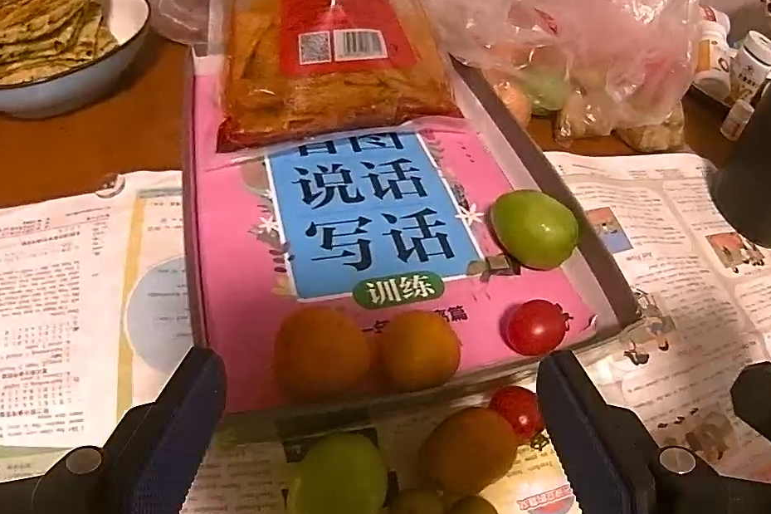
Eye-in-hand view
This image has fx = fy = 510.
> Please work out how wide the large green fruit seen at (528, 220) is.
approximately 5.4 centimeters
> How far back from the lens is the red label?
approximately 31.7 centimeters
